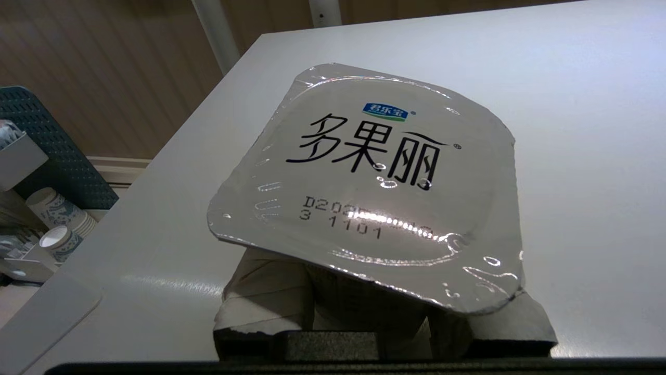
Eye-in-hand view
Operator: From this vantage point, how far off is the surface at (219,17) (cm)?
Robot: Approximately 42.9 cm.
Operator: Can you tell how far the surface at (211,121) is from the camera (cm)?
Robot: It's 25.2 cm away.
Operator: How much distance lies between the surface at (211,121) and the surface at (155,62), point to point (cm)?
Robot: approx 64.2 cm
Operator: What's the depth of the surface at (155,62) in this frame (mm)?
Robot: Close to 762 mm.
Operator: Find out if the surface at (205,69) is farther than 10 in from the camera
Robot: yep
